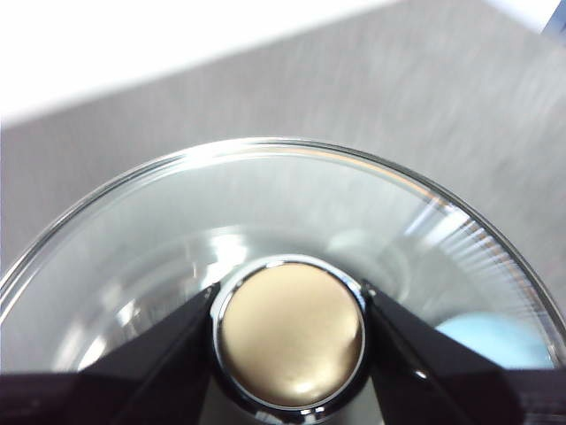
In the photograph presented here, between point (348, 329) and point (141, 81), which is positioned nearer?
point (348, 329)

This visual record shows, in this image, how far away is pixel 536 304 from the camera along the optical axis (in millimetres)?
152

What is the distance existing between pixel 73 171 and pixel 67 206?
0.05m

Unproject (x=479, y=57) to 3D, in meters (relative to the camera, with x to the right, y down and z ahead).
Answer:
(0.334, -0.273, 0.710)

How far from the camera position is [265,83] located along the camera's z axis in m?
0.62

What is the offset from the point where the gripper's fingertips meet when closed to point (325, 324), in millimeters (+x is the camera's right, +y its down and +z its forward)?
(9, 0, -35)

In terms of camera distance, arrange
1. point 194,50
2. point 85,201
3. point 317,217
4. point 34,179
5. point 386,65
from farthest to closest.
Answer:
point 386,65 > point 194,50 > point 34,179 > point 317,217 > point 85,201

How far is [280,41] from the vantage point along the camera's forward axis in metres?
0.69

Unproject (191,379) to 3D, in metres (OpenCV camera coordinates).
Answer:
(-0.024, 0.041, 0.099)

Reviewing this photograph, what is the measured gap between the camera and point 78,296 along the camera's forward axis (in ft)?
0.54

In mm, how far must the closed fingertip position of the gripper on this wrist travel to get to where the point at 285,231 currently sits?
77

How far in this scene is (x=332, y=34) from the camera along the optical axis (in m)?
0.71

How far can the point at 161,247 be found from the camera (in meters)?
0.19

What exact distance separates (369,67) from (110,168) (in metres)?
0.43

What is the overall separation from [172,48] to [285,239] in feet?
1.62

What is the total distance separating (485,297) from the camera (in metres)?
0.17

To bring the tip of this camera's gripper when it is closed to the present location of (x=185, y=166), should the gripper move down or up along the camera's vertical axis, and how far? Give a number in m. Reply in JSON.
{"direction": "up", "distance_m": 0.048}

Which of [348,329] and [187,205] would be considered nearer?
[348,329]

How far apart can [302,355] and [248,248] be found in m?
0.11

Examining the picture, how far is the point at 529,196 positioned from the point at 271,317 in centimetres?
54.0

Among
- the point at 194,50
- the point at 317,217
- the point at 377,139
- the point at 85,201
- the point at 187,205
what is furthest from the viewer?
the point at 194,50

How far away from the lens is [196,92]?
59.2 centimetres

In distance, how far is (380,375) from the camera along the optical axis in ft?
0.34

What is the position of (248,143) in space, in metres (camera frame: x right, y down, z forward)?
(-0.019, -0.032, 0.188)

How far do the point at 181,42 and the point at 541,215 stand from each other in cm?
54.9

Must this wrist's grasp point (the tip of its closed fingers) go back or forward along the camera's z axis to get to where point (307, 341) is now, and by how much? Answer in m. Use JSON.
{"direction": "back", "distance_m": 0.038}

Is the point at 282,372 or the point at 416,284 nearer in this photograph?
the point at 282,372
